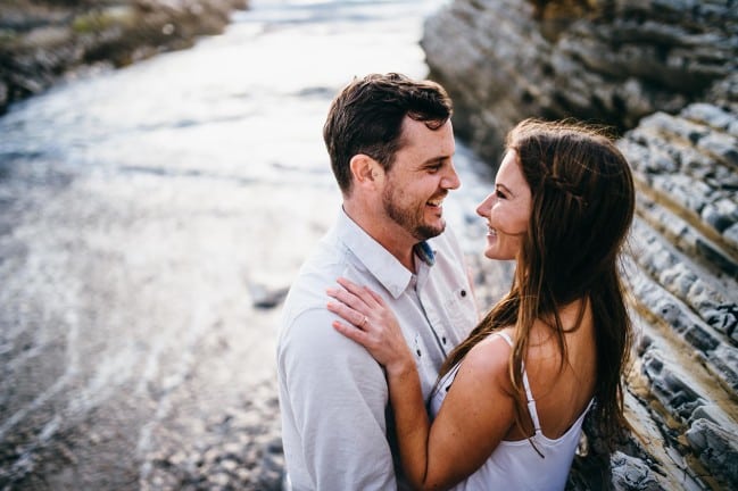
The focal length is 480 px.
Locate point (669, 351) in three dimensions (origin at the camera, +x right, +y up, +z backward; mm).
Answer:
(1723, -610, -2750)

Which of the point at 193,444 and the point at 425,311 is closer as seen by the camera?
the point at 425,311

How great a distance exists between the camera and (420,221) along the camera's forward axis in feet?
7.91

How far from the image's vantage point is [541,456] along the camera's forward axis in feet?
6.45

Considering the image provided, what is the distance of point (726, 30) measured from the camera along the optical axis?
4754 millimetres

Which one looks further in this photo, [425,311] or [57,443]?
[57,443]

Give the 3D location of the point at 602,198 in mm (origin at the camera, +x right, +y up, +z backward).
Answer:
(904, 183, -1858)

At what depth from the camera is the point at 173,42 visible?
21.9m

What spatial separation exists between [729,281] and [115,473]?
15.2 feet

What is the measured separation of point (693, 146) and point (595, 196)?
3.04m

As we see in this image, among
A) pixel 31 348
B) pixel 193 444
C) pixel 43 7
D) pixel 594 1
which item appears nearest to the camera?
pixel 193 444

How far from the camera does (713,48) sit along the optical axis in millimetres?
4801

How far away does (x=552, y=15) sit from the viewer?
7.70 m

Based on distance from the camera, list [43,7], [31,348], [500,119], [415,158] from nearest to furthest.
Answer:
[415,158] → [31,348] → [500,119] → [43,7]

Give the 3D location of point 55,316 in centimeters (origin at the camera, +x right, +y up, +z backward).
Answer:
(-373, -84, -570)

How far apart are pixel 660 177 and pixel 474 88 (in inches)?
248

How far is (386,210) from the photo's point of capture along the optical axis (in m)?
2.39

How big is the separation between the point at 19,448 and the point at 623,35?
773 cm

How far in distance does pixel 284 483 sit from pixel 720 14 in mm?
5995

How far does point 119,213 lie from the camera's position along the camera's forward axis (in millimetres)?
8086

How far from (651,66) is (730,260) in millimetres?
3431

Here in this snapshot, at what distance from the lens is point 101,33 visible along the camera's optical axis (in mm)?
19328

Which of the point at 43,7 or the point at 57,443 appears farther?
the point at 43,7
